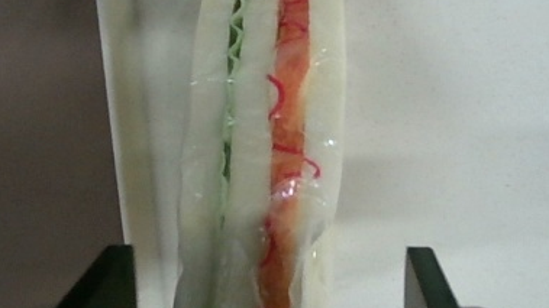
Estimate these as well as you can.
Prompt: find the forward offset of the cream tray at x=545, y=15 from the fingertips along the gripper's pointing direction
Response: around 6 centimetres

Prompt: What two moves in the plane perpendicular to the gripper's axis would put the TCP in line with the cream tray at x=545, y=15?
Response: 10 centimetres right; 7 centimetres up

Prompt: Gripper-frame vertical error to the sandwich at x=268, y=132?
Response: 4 centimetres up

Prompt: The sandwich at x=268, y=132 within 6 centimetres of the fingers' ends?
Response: yes

